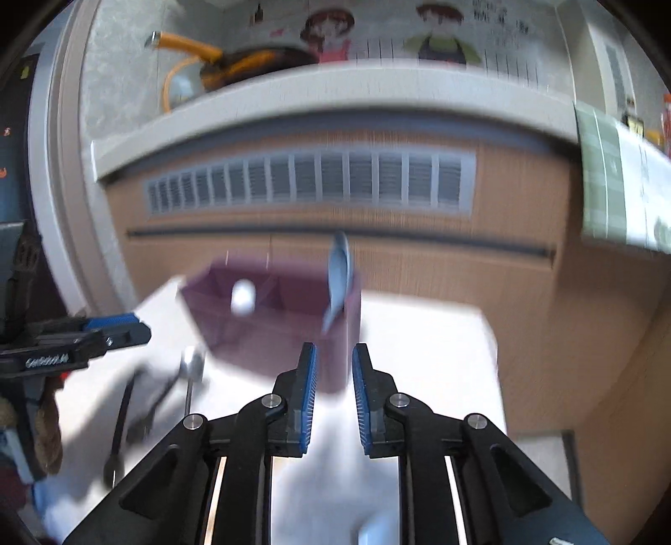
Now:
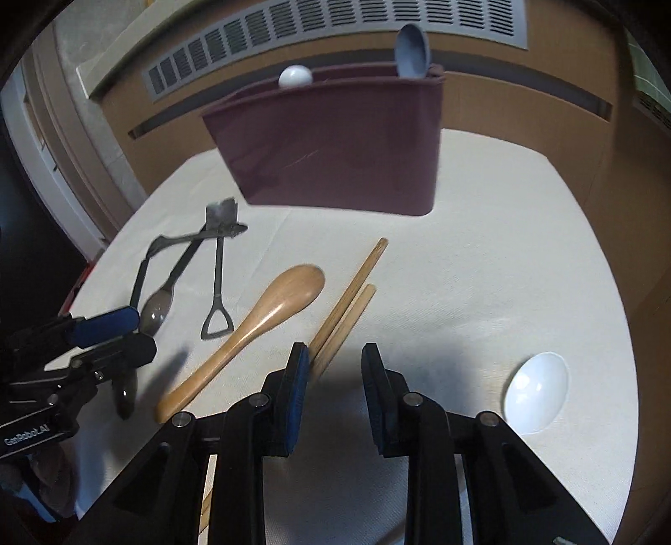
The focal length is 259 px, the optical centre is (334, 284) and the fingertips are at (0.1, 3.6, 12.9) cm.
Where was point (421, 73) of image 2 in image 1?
[344, 287]
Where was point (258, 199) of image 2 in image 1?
[221, 352]
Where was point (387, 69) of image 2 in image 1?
[320, 283]
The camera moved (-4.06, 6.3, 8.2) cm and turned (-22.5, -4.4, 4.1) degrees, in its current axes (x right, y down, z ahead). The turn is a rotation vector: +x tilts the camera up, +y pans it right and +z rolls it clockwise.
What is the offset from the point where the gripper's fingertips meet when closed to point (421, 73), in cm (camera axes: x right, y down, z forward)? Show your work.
In image 1: (344, 287)
Lens distortion: too large to triangulate
Depth by eye ≈ 13.5 cm
Right of the camera ≈ 6.5 cm
Down from the camera ≈ -15.6 cm
From the fingertips = (right, down, depth) - fingertips = (6.5, -15.6, 13.5) - (0.1, 3.6, 12.9) = (6.4, -19.2, 0.6) cm
Between the fingers? no
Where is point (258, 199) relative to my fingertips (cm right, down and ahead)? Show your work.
In image 1: (221, 352)
Lens distortion: too large to triangulate
Depth by eye ≈ 22.5 cm
Right of the camera ≈ -7.1 cm
Down from the camera ≈ -7.9 cm
From the fingertips = (right, down, depth) - fingertips = (-7.1, -7.9, 22.5) - (0.1, 3.6, 12.9) = (-7.2, -11.5, 9.6) cm
Between the fingers? no
